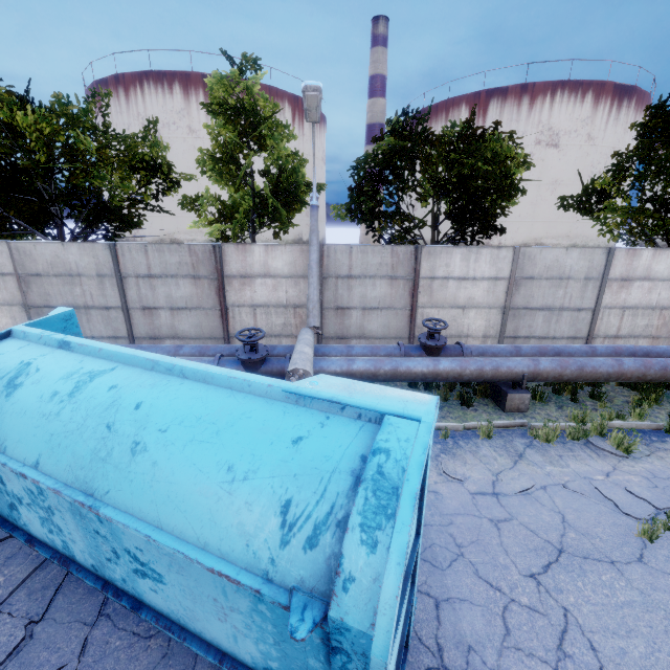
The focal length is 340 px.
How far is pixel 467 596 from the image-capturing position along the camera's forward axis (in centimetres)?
402

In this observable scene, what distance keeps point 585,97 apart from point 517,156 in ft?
244

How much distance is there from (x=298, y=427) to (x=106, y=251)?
9657 mm

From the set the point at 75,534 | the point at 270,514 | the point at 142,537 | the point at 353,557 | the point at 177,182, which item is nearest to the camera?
the point at 353,557

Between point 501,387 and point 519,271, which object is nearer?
point 501,387

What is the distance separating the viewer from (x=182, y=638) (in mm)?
2994

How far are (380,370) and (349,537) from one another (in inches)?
228

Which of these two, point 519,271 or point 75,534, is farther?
point 519,271

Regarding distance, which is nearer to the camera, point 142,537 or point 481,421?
point 142,537

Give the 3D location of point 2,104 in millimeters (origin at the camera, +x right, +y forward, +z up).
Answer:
(-10387, 10469, 7214)

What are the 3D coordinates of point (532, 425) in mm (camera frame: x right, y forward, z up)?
(4335, 7359, -1989)

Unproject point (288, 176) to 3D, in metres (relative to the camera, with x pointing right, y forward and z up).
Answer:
(-2.02, 14.52, 6.87)

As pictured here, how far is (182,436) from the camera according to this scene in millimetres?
2807

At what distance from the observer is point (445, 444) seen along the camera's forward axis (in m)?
6.87

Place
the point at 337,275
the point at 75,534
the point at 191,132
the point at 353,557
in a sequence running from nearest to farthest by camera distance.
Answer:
1. the point at 353,557
2. the point at 75,534
3. the point at 337,275
4. the point at 191,132

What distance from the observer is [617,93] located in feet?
207

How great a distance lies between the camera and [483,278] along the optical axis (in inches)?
399

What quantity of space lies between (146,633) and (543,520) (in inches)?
213

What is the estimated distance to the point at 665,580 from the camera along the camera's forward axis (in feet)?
13.9

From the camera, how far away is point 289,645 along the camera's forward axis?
2363 mm

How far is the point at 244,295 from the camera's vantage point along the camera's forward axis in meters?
10.1

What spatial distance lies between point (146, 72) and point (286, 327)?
75.7m

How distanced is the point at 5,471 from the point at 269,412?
3.03 meters
